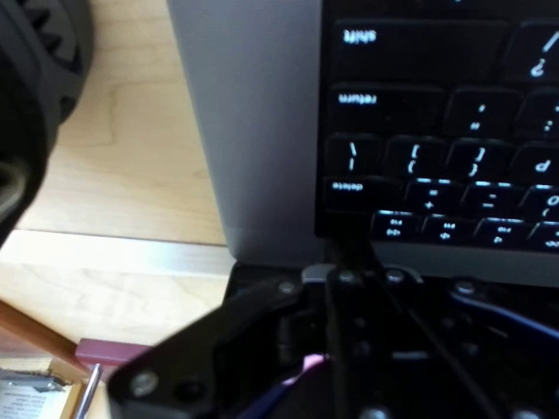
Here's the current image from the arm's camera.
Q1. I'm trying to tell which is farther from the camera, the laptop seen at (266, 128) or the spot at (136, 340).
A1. the spot at (136, 340)

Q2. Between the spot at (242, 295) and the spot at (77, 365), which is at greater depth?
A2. the spot at (77, 365)

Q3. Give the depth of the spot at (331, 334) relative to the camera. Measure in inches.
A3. 3.7 in

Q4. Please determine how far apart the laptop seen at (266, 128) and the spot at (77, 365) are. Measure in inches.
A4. 10.0 in

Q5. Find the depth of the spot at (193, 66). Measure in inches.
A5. 4.8 in

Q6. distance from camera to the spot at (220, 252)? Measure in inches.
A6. 8.4 in

